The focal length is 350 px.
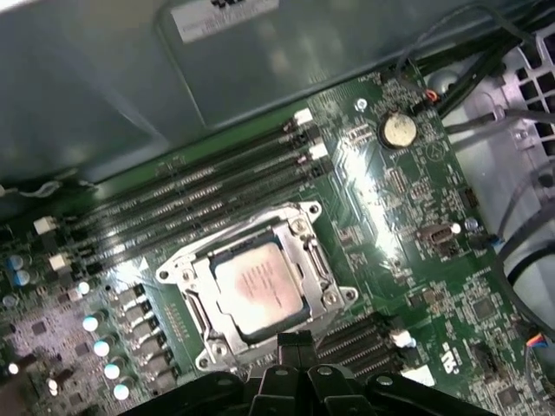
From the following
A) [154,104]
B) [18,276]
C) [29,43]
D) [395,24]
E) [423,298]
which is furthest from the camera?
[423,298]

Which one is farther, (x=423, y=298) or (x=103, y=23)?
(x=423, y=298)

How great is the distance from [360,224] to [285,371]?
0.389 ft

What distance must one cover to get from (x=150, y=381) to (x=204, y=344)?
0.120 feet

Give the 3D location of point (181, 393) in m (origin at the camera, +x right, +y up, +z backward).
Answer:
(-0.025, -0.049, -0.093)

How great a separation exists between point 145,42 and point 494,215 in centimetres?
23.2

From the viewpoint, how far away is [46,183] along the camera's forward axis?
16.9 cm

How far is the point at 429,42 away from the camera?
20.6 cm

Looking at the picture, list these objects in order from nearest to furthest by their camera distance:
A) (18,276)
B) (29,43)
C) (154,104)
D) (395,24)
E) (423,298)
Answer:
(29,43) < (154,104) < (395,24) < (18,276) < (423,298)

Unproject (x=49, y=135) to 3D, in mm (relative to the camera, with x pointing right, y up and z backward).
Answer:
(-82, 28, -124)

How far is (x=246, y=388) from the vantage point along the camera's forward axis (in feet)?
0.335

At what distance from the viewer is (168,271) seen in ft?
0.642

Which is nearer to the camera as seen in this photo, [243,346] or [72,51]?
[72,51]

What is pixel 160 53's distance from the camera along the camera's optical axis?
100 millimetres

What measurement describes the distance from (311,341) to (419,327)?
0.338ft

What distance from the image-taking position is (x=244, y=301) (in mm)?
193

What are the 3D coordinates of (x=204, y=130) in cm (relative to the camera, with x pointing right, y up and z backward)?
(-3.9, 4.5, -18.9)

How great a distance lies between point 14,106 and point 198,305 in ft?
0.430

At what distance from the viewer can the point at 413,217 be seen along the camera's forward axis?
210mm

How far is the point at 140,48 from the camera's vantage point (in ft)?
0.306

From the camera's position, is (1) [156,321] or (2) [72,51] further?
(1) [156,321]

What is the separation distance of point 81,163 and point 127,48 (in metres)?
0.097

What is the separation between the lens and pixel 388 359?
0.201 meters
